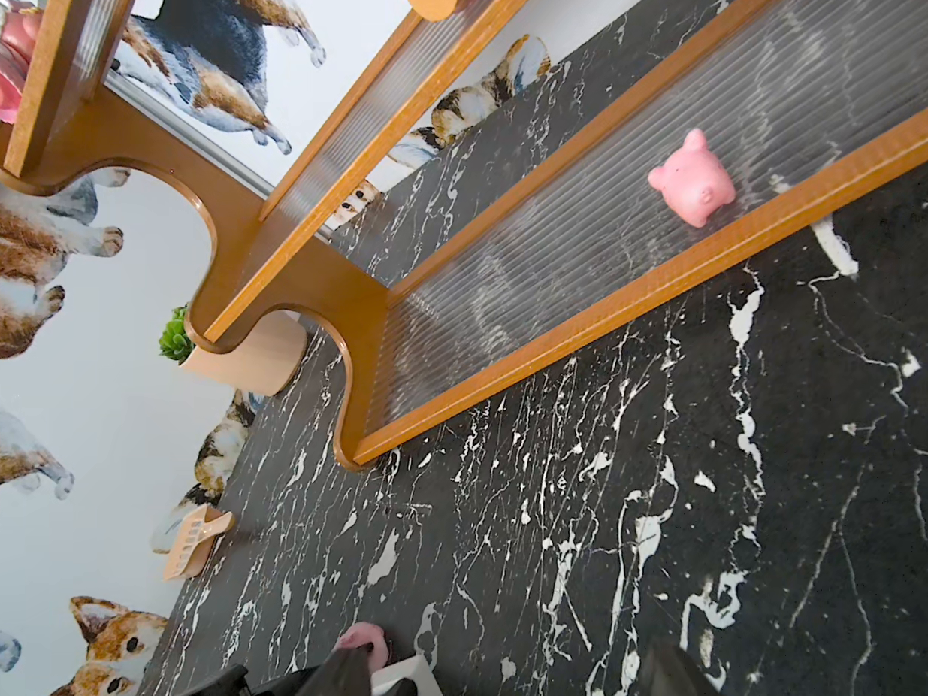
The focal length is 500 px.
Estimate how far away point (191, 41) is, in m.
0.661
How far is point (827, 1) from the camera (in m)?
0.288
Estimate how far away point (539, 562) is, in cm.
27.6
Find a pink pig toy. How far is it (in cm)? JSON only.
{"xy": [692, 179], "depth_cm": 25.2}
